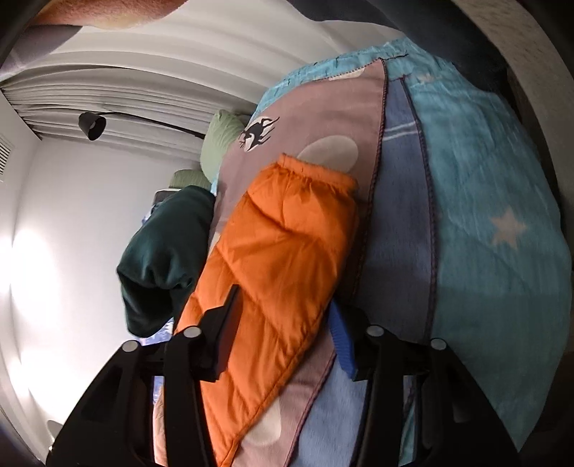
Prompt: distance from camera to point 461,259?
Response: 8.4 centimeters

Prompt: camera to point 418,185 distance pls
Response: 11.7 centimeters

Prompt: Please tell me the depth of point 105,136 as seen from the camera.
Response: 104.8 centimeters

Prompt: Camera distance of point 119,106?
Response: 75.6 centimeters

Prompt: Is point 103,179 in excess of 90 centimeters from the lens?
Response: yes

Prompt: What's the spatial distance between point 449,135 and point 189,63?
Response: 89.9 centimeters

